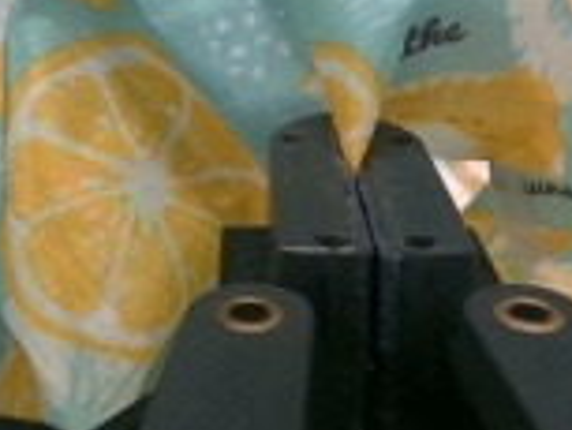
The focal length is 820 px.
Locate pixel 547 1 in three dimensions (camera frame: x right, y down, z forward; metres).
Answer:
(0.042, -0.034, 0.128)

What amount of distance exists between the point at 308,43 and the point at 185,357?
6.0 cm

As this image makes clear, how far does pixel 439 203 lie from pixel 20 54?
0.081 m

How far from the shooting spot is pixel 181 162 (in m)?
0.134

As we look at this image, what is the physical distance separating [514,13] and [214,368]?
8.1 cm

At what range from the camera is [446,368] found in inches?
3.13

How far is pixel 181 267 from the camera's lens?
0.439ft

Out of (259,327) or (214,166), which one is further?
(214,166)

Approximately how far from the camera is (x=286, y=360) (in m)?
0.065

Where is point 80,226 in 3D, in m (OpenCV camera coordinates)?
(-0.034, 0.002, 0.135)

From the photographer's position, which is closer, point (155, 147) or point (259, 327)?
point (259, 327)

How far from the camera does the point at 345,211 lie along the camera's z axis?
8.8 cm

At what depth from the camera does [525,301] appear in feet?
0.240

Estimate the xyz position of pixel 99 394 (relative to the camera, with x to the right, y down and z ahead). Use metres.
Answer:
(-0.029, 0.028, 0.130)

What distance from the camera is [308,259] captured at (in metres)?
0.080

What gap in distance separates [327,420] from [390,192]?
0.026 metres

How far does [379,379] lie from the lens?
0.085m

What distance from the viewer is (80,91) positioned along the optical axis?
0.136 meters

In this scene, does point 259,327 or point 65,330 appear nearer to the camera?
point 259,327

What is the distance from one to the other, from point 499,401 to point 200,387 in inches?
0.91
